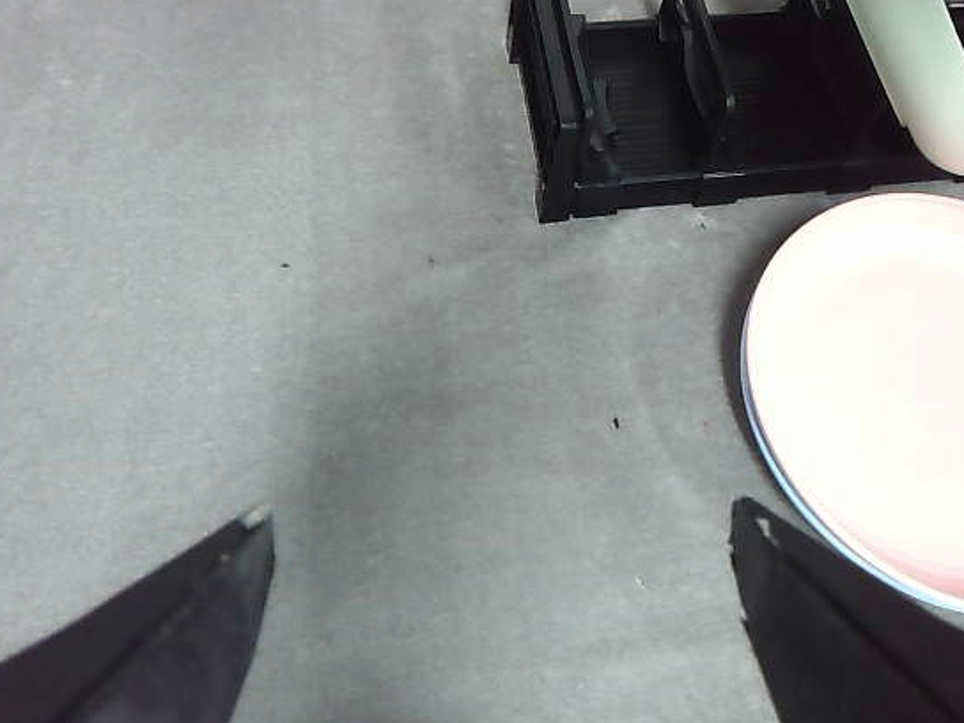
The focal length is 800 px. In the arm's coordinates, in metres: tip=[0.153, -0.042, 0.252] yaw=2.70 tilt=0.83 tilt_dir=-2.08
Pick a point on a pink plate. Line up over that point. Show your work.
Pink plate: pixel (917, 388)
Where the gripper would land: (471, 665)
Gap right in the picture ≈ 0.214 m
Gap up in the picture ≈ 0.123 m
Picture right, in the arm's axes = (cos(yaw), sin(yaw)) = (cos(2.70), sin(2.70)) = (-0.904, 0.427)
Picture up, in the arm's axes = (-sin(yaw), cos(yaw)) = (-0.427, -0.904)
Move = gap right * picture right + gap up * picture up = 0.214 * (-0.904, 0.427) + 0.123 * (-0.427, -0.904) = (-0.246, -0.020) m
New position = tip + move = (0.153, -0.042) + (-0.246, -0.020) = (-0.093, -0.062) m
Length of the move = sqrt((-0.246)^2 + (-0.020)^2) = 0.247 m
Lined up before the move (within 0.02 m)? 0.247 >= 0.02, so no
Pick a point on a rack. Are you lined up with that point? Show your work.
Rack: pixel (633, 105)
Where the gripper would land: (471, 665)
Gap right in the picture ≈ 0.086 m
Gap up in the picture ≈ 0.285 m
Picture right, in the arm's axes = (cos(yaw), sin(yaw)) = (cos(2.70), sin(2.70)) = (-0.904, 0.427)
Picture up, in the arm's axes = (-sin(yaw), cos(yaw)) = (-0.427, -0.904)
Move = gap right * picture right + gap up * picture up = 0.086 * (-0.904, 0.427) + 0.285 * (-0.427, -0.904) = (-0.199, -0.221) m
New position = tip + move = (0.153, -0.042) + (-0.199, -0.221) = (-0.046, -0.263) m
Length of the move = sqrt((-0.199)^2 + (-0.221)^2) = 0.297 m
Lined up (within 0.02 m)? 0.297 >= 0.02, so no
